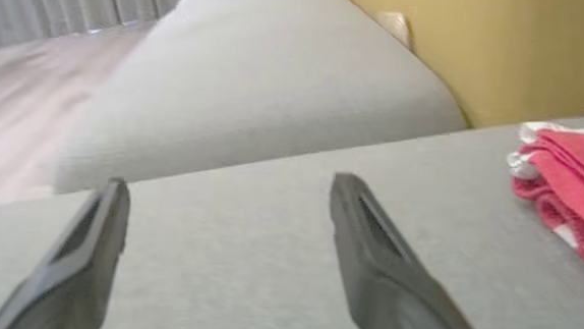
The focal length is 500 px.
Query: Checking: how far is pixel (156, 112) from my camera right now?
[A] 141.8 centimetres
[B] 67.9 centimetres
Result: B
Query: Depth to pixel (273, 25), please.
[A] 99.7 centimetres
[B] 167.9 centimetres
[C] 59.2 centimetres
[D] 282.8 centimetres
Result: A
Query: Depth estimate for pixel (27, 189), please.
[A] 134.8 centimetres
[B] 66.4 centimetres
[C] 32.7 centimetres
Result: A
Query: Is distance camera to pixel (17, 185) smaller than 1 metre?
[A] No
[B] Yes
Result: A
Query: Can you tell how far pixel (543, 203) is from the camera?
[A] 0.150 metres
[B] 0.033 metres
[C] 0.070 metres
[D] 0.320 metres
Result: D
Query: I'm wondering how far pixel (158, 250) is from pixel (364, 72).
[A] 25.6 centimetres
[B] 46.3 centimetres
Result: B
